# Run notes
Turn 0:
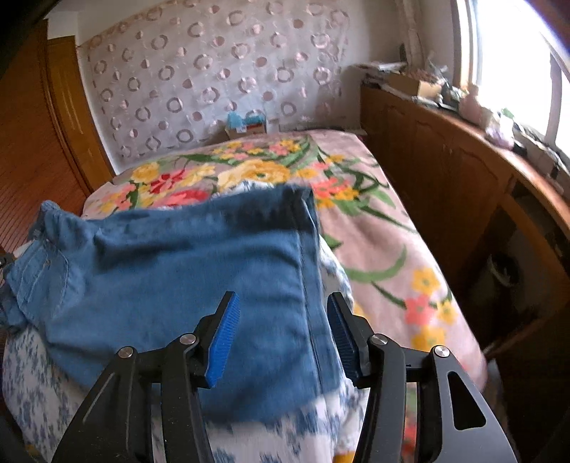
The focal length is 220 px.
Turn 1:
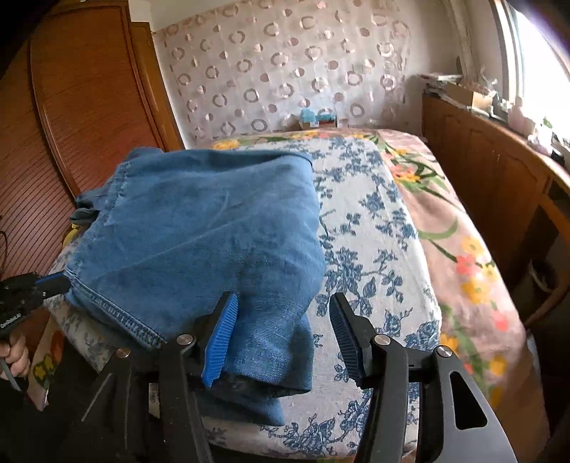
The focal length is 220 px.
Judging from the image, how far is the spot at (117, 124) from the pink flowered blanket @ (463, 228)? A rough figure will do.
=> My estimate is 1.67 metres.
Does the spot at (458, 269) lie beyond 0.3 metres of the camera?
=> Yes
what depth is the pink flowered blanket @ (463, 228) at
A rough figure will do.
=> Somewhere near 0.57 metres.
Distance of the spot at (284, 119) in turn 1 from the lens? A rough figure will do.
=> 1.91 metres from the camera.
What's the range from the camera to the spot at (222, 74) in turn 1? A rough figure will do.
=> The spot at (222, 74) in turn 1 sits about 1.60 metres away.
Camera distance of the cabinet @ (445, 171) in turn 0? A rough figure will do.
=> About 0.87 metres.
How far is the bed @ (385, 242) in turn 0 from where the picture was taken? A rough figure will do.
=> I'd estimate 0.57 metres.
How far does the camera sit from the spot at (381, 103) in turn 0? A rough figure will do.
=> Approximately 1.31 metres.
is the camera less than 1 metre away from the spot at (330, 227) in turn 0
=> Yes
